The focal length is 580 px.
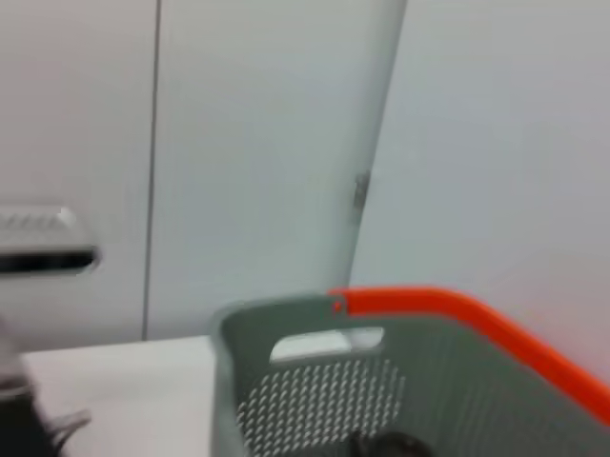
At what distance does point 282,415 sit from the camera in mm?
502

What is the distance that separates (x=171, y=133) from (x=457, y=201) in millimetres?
316

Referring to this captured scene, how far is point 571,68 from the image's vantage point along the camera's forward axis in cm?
46.5

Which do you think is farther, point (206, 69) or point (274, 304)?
point (206, 69)

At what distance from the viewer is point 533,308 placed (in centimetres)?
51.5

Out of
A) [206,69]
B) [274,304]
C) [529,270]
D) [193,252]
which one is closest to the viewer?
[274,304]

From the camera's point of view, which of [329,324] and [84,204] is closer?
[329,324]

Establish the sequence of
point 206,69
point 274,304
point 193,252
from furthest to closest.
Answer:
point 193,252
point 206,69
point 274,304

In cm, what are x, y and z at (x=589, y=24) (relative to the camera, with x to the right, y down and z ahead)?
(21.4, -16.0, 44.8)

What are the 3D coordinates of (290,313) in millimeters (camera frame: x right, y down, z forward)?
(-16, 65, 460)

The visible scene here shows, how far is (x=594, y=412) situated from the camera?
16.39 inches

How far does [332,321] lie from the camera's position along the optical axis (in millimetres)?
485

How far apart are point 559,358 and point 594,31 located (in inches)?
9.88

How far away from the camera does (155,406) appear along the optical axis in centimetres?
60.1

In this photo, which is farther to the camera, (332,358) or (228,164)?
(228,164)

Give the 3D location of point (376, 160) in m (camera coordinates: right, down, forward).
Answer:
(0.081, -0.090, 0.721)

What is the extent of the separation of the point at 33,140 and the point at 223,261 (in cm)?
25.6

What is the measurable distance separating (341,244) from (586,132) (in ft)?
1.260

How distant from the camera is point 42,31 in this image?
1.802 ft

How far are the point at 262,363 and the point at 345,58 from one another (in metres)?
0.375

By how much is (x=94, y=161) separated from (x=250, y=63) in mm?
197

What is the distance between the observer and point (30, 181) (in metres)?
0.604

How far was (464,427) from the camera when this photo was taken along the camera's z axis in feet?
1.722
